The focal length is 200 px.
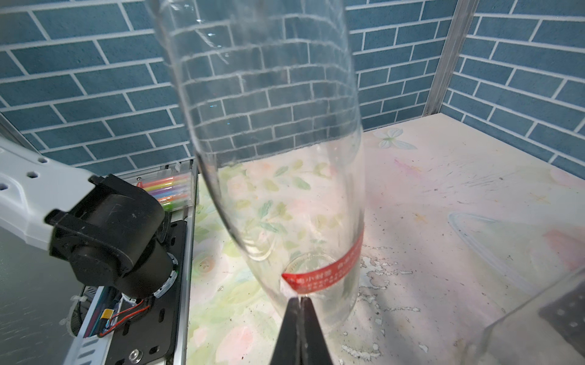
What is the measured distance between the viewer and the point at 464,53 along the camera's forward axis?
0.567 meters

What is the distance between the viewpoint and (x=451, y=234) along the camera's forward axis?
33.0 centimetres

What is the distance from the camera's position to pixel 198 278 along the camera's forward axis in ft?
0.992

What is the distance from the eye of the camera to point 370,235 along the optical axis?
0.337 m

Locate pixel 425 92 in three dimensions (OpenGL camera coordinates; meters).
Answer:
(0.412, 0.288, -0.650)

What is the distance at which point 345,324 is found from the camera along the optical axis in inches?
9.76

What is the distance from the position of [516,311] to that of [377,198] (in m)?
0.221

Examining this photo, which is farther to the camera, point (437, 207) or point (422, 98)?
point (422, 98)

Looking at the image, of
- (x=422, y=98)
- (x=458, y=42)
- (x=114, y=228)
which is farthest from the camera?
(x=422, y=98)

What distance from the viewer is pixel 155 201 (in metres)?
0.250

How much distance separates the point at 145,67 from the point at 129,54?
0.087 ft

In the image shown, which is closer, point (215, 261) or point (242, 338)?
point (242, 338)

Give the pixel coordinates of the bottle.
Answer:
(268, 126)

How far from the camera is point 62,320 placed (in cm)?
27.0

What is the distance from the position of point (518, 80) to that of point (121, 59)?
2.768 feet

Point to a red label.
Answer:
(326, 271)

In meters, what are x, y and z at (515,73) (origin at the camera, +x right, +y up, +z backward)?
(0.512, 0.253, -0.476)

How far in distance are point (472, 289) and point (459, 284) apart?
0.015m

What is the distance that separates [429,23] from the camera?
1.744 ft
